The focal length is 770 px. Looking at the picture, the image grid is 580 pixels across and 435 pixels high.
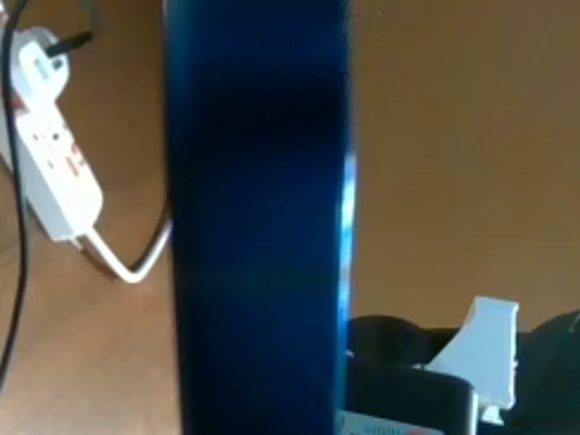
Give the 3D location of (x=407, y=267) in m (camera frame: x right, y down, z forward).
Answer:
(0.142, 0.061, 0.943)

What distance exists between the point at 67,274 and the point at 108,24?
267 mm

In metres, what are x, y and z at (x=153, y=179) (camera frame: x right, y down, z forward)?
(-0.134, -0.037, 0.754)

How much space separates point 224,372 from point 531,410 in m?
0.23

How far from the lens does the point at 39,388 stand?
1.742 ft

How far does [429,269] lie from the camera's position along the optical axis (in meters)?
0.94

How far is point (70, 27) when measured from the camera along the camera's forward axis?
0.67 m

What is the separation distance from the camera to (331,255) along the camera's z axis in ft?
0.18

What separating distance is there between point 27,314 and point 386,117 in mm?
513

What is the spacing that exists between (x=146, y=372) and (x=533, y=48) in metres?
0.54

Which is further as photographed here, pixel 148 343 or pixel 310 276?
pixel 148 343

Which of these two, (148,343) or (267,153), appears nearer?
(267,153)

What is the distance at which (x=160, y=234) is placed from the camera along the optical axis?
0.74m

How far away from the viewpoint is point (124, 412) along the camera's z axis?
621 mm

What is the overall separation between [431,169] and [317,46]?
34.32 inches

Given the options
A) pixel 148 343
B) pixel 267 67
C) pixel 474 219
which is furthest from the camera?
pixel 474 219

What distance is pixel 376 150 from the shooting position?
924 millimetres

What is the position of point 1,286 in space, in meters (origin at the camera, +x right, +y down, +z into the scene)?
(-0.198, 0.047, 0.520)

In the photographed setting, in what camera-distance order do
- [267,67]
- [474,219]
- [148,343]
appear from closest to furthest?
[267,67] < [148,343] < [474,219]

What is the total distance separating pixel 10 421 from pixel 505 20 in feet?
2.13

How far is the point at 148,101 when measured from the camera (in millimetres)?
778

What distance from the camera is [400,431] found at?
169 millimetres
